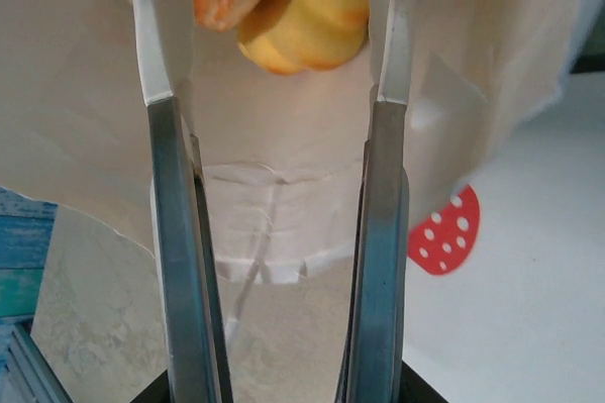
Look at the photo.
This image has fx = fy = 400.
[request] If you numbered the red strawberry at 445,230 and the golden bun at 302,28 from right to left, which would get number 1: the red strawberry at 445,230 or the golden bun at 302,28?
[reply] the red strawberry
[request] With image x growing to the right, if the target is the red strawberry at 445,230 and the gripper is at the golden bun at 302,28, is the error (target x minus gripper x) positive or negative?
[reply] positive
